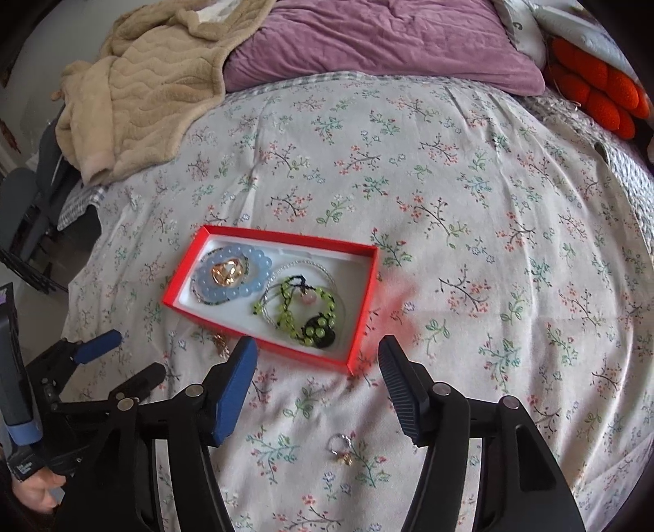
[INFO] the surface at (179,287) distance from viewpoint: 8.7in
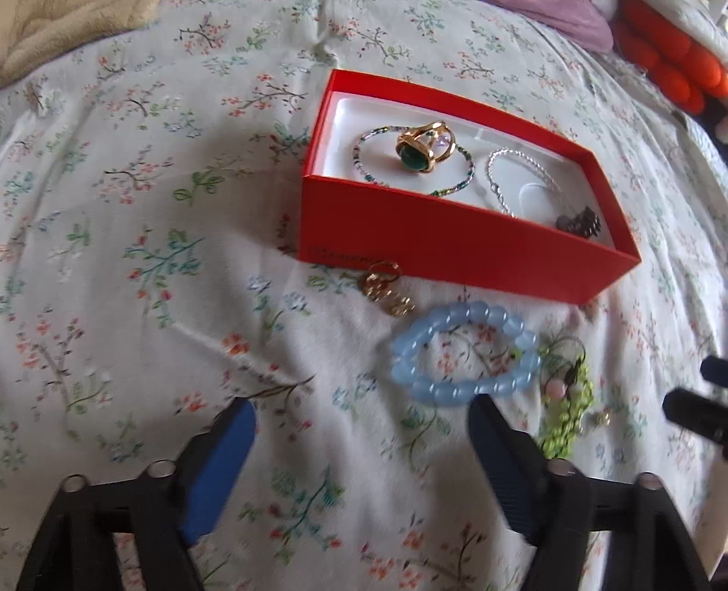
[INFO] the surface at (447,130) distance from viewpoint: 5.8in
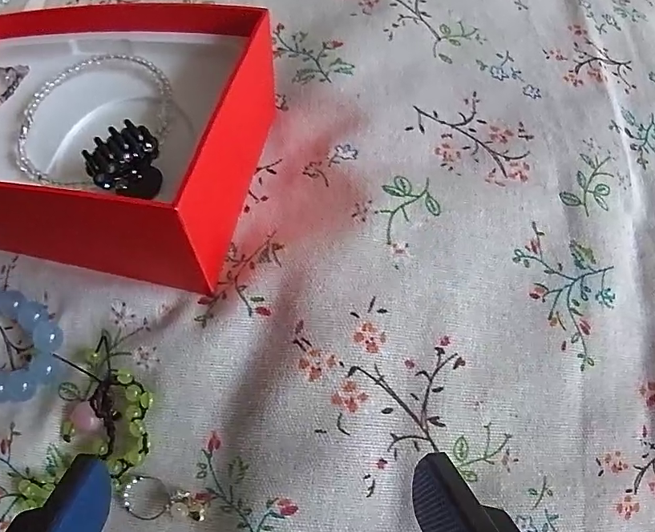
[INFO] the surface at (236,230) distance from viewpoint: 7.4in
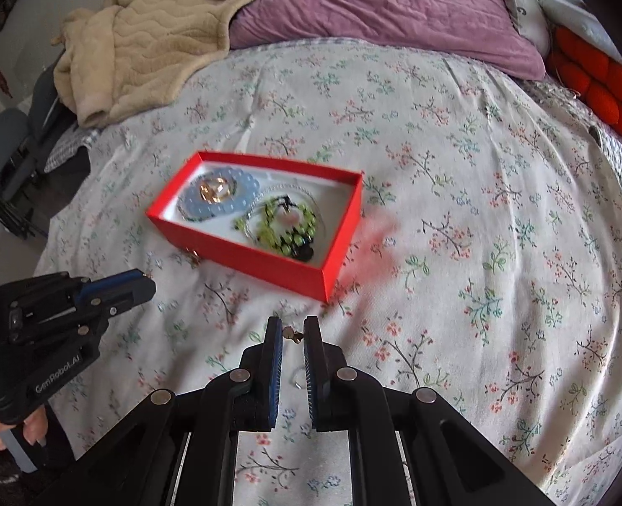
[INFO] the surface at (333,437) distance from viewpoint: 5.9in
